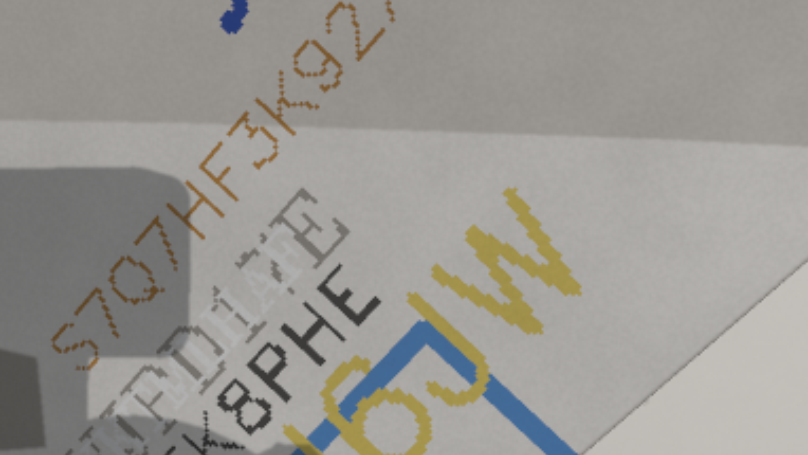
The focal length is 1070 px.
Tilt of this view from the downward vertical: 6 deg
